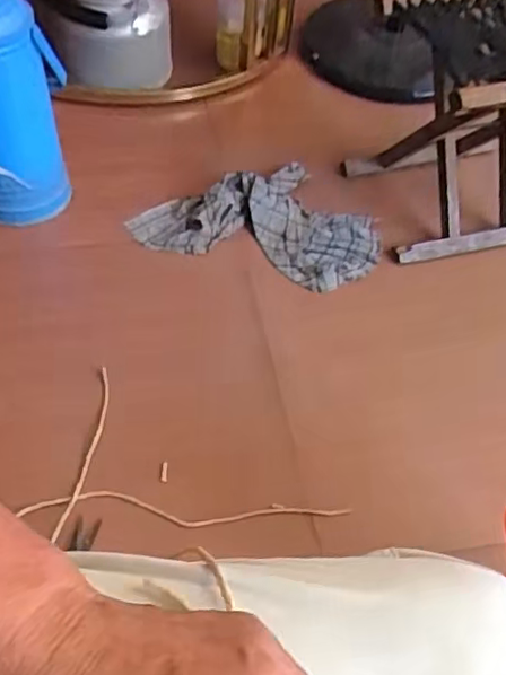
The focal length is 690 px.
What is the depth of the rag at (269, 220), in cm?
111.2
